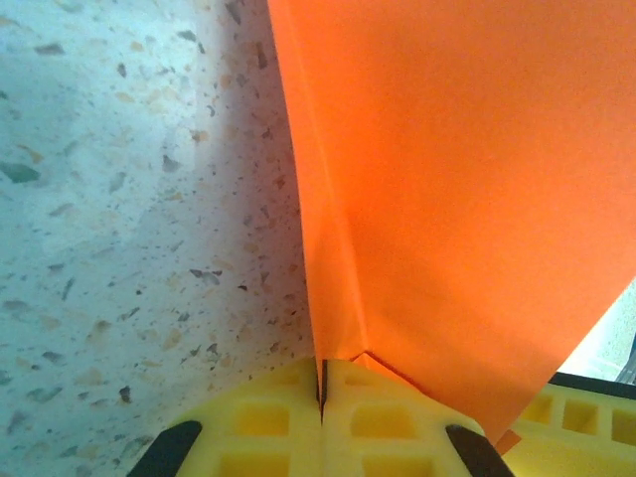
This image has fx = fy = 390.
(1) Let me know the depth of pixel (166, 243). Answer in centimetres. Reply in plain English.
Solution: Maybe 7.0 cm.
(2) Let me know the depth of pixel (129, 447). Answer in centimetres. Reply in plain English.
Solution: Maybe 7.4 cm.
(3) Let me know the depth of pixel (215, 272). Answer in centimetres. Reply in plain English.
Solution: Maybe 7.8 cm.
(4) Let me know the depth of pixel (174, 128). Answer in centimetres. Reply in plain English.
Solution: Maybe 6.7 cm.
